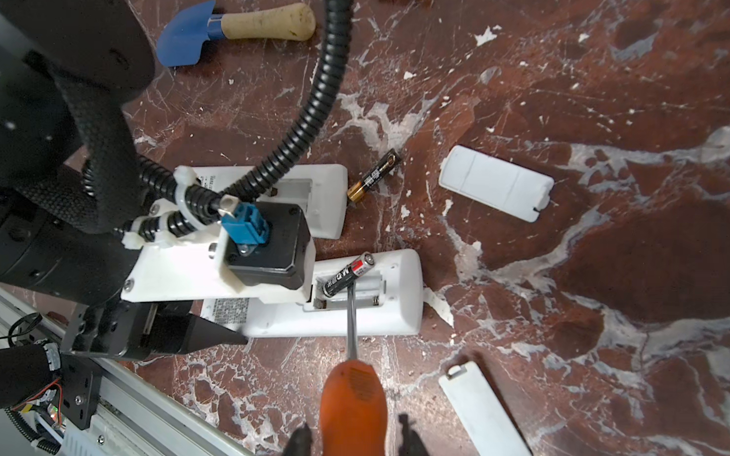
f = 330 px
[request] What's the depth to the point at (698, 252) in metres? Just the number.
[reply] 0.165
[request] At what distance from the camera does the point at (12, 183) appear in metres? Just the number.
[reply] 0.113
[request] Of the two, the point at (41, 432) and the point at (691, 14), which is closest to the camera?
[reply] point at (691, 14)
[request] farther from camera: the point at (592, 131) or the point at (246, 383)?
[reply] point at (246, 383)
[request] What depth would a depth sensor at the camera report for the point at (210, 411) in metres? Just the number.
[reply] 0.284
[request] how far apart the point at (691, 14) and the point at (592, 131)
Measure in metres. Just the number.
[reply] 0.062
